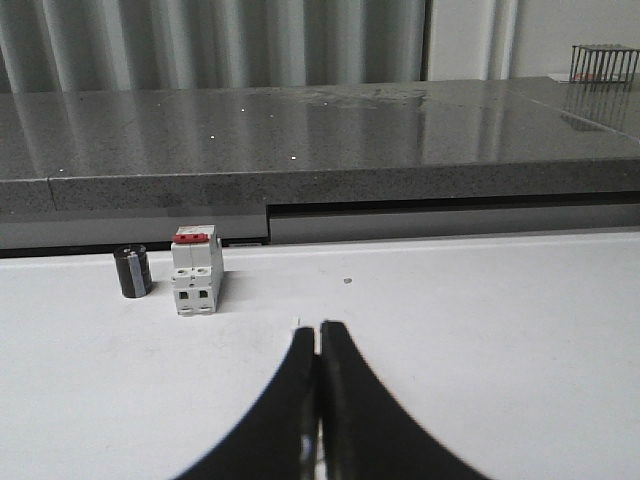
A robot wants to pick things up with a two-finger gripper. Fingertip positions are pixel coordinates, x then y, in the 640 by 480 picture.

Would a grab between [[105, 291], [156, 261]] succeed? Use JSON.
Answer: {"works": true}

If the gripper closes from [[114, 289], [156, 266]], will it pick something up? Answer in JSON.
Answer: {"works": true}

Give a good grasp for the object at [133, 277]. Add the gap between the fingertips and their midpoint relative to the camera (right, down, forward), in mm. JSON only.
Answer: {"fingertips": [[118, 291], [150, 264]], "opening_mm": 54, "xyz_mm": [-181, 48, 493]}

